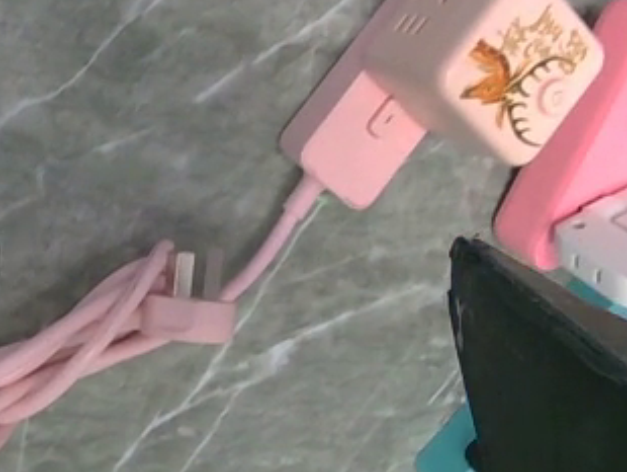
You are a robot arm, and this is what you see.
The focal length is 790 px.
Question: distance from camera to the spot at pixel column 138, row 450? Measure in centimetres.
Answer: Roughly 36.7cm.

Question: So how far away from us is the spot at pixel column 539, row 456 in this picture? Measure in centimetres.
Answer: The camera is 10.9cm from the spot at pixel column 539, row 456.

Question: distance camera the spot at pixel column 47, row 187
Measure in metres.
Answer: 0.306m, roughly.

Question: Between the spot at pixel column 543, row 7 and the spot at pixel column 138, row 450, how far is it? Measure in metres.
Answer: Roughly 0.256m in a straight line.

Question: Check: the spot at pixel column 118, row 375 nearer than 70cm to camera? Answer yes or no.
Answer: Yes.

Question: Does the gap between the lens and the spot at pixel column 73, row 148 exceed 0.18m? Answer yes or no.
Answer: Yes.

